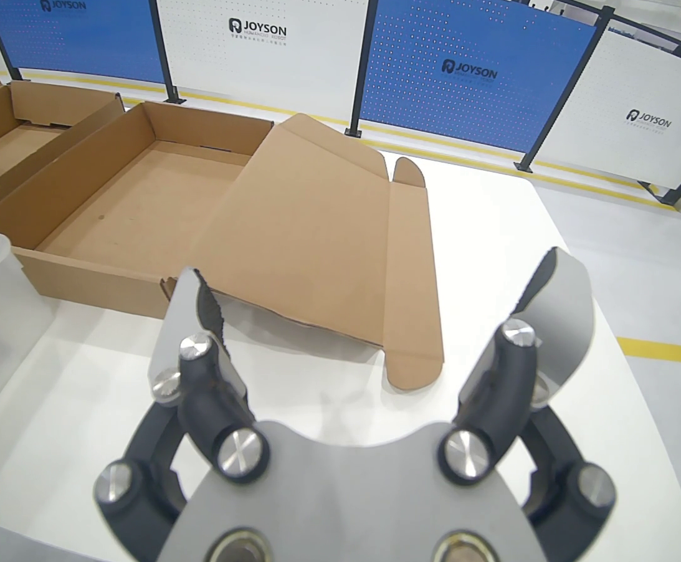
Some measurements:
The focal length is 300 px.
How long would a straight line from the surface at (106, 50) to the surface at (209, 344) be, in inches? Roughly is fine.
approx. 127 in
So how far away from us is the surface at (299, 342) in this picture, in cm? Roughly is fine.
approx. 31 cm
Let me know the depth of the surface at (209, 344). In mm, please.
approx. 85 mm
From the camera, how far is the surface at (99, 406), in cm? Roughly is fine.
approx. 25 cm
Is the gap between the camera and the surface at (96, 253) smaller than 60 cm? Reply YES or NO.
YES
